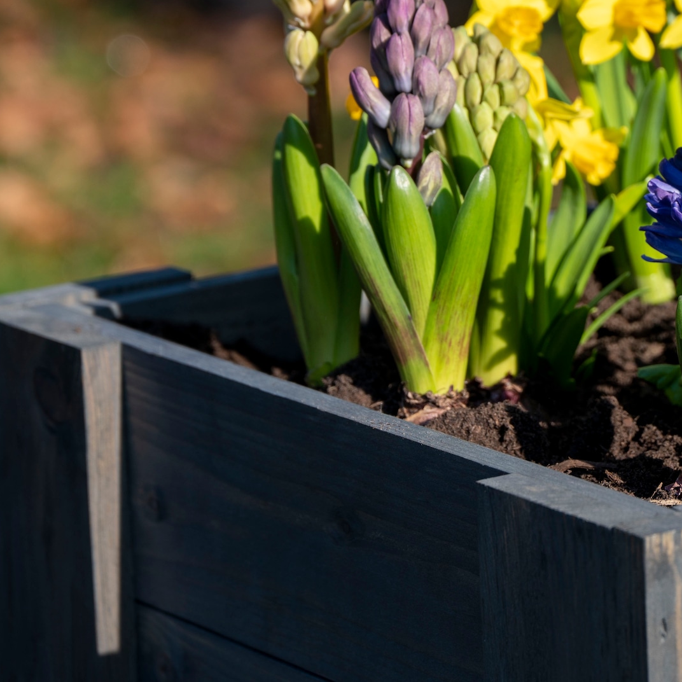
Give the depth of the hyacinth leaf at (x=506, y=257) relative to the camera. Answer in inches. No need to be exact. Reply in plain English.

From the look of it, the hyacinth leaf at (x=506, y=257) is 41 inches from the camera.

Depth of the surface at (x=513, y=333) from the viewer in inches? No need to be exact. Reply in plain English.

The picture puts the surface at (x=513, y=333) at a depth of 42 inches.

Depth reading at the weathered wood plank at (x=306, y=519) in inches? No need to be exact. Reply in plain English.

Along the camera's viewing axis, the weathered wood plank at (x=306, y=519) is 38 inches out.

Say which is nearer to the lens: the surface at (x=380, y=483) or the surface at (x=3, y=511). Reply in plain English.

For the surface at (x=380, y=483) versus the surface at (x=3, y=511), closer to the camera is the surface at (x=380, y=483).

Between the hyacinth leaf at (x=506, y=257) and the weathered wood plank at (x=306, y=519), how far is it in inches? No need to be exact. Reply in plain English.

The distance of the weathered wood plank at (x=306, y=519) from the hyacinth leaf at (x=506, y=257) is about 6 inches.

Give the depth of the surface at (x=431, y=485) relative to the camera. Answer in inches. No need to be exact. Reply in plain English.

In camera coordinates, the surface at (x=431, y=485) has a depth of 35 inches.

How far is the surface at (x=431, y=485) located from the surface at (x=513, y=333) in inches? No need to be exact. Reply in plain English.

The distance separating the surface at (x=431, y=485) and the surface at (x=513, y=333) is roughly 7 inches.

